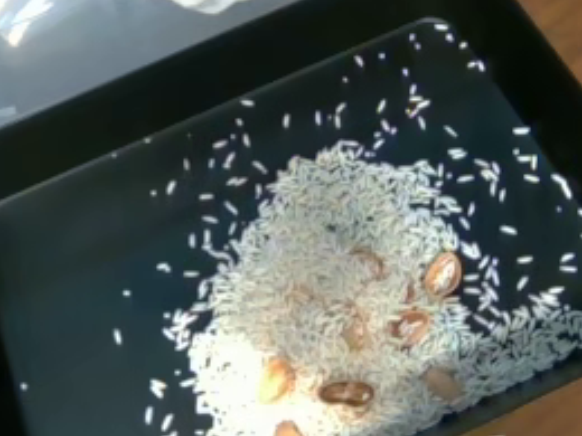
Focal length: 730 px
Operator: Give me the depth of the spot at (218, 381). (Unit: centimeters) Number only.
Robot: 29.3
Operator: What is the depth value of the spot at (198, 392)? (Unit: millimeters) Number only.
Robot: 293
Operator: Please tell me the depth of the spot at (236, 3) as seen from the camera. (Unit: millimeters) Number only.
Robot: 341
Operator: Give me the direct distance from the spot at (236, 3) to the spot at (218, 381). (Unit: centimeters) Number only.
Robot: 17.4
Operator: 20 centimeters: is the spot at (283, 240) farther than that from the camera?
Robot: Yes
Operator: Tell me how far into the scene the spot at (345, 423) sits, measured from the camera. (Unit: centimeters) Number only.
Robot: 28.3
